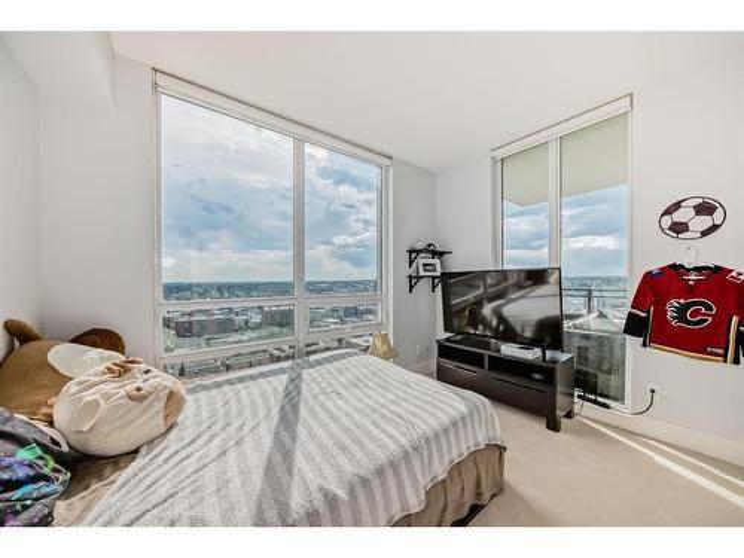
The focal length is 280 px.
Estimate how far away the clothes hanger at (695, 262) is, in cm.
194.0
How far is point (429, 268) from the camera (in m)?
3.46
